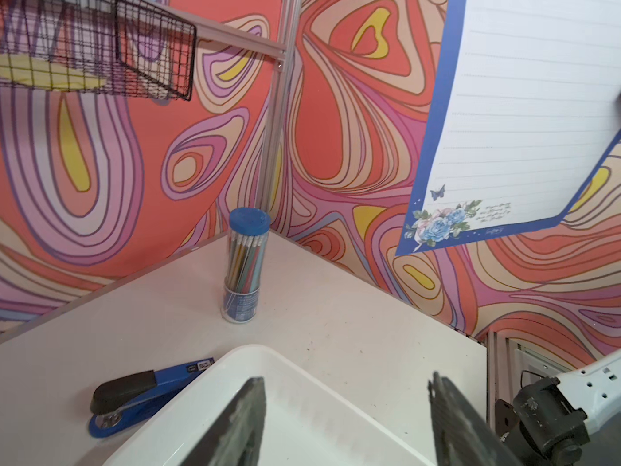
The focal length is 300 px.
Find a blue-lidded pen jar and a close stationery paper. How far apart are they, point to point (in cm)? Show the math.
Blue-lidded pen jar: pixel (248, 220), depth: about 50.1 cm
Close stationery paper: pixel (552, 32), depth: about 15.9 cm
Offset in the image plane: about 28.9 cm
Depth offset = 50.1 - 15.9 = 34.2 cm
Distance = sqrt(offset in the image plane^2 + depth offset^2) = sqrt(28.9^2 + 34.2^2) = 44.8 cm
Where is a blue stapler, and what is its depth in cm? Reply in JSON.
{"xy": [129, 397], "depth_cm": 37.2}
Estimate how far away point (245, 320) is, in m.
0.580
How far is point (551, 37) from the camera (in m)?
0.161
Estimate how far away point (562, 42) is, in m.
0.164
